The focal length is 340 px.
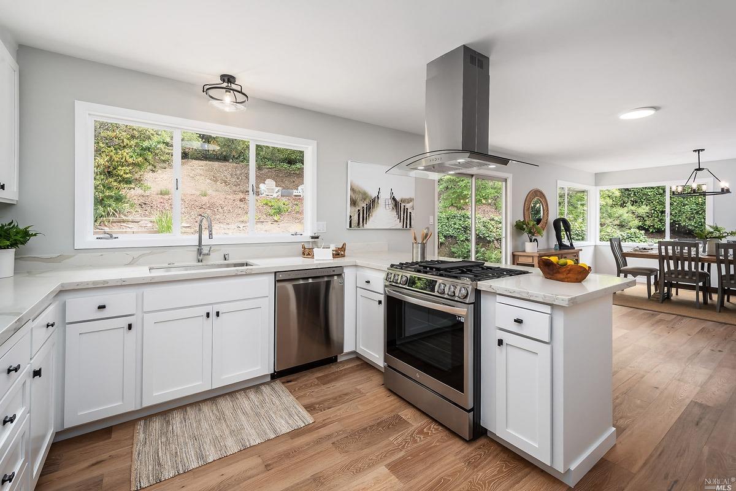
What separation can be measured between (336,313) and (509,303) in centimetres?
157

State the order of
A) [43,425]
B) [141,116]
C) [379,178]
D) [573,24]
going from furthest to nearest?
1. [379,178]
2. [141,116]
3. [573,24]
4. [43,425]

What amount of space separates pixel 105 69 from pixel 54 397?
7.40 feet

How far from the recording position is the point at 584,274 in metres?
1.83

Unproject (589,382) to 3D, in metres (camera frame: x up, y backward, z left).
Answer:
(-0.68, -1.70, -1.10)

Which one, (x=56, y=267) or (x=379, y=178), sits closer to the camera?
(x=56, y=267)

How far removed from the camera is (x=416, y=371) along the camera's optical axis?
2.25 meters

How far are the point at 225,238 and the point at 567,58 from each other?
9.98 ft

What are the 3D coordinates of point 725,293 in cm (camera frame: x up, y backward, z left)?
(-81, -582, -612)

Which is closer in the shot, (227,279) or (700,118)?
(227,279)

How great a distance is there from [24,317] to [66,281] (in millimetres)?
735

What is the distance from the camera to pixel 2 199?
6.61 ft

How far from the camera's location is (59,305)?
185 cm

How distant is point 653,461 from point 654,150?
17.1 ft

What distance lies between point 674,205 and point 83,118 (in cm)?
904

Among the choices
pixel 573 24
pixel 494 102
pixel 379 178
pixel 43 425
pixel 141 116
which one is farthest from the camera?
pixel 379 178

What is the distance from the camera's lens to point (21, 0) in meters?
1.83

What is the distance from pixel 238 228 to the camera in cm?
318

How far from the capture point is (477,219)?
5.34 m

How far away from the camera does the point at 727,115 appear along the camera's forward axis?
140 inches

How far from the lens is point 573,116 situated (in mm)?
3705

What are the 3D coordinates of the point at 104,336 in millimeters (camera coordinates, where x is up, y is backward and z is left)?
(-529, -1975, 1530)

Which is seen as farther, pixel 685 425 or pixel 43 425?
pixel 685 425
